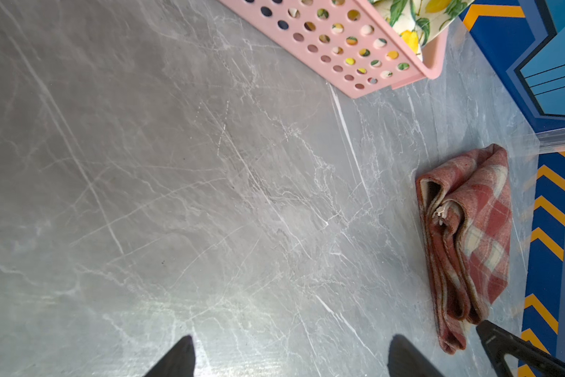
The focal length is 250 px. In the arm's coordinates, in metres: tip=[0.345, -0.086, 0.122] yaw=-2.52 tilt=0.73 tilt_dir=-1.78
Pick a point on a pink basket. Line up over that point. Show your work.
Pink basket: at (335, 51)
Where the gripper would land: (210, 282)
Gap right in the image ≈ 0.090 m
Gap up in the image ≈ 0.172 m
Image right, in the arm's axes = (cos(yaw), sin(yaw)) = (cos(-2.52), sin(-2.52)) = (-0.813, -0.582)
Image up, in the arm's axes = (-sin(yaw), cos(yaw)) = (0.582, -0.813)
Move = gap right × image right + gap up × image up = 0.090 × (-0.813, -0.582) + 0.172 × (0.582, -0.813) = (0.027, -0.192) m
Goal = tip + move = (0.345, -0.086) + (0.027, -0.192) = (0.372, -0.278) m
Length of the move = √(0.027² + (-0.192)²) = 0.194 m
Lined up already (within 0.02 m)? 0.194 ≥ 0.02, so no
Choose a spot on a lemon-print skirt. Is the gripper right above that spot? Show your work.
Lemon-print skirt: at (411, 17)
Where the gripper would land: (210, 282)
Gap right in the image ≈ 0.112 m
Gap up in the image ≈ 0.174 m
Image right, in the arm's axes = (cos(yaw), sin(yaw)) = (cos(-2.52), sin(-2.52)) = (-0.813, -0.582)
Image up, in the arm's axes = (-sin(yaw), cos(yaw)) = (0.582, -0.813)
Move = gap right × image right + gap up × image up = 0.112 × (-0.813, -0.582) + 0.174 × (0.582, -0.813) = (0.010, -0.207) m
Goal = tip + move = (0.345, -0.086) + (0.010, -0.207) = (0.355, -0.293) m
Length of the move = √(0.010² + (-0.207)²) = 0.207 m
Lined up (within 0.02 m)? 0.207 ≥ 0.02, so no
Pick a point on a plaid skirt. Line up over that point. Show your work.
Plaid skirt: at (479, 237)
Where the gripper would land: (210, 282)
Gap right in the image ≈ 0.378 m
Gap up in the image ≈ 0.009 m
Image right, in the arm's axes = (cos(yaw), sin(yaw)) = (cos(-2.52), sin(-2.52)) = (-0.813, -0.582)
Image up, in the arm's axes = (-sin(yaw), cos(yaw)) = (0.582, -0.813)
Move = gap right × image right + gap up × image up = 0.378 × (-0.813, -0.582) + 0.009 × (0.582, -0.813) = (-0.302, -0.227) m
Goal = tip + move = (0.345, -0.086) + (-0.302, -0.227) = (0.043, -0.313) m
Length of the move = √((-0.302)² + (-0.227)²) = 0.378 m
Lined up already (within 0.02 m)? 0.378 ≥ 0.02, so no
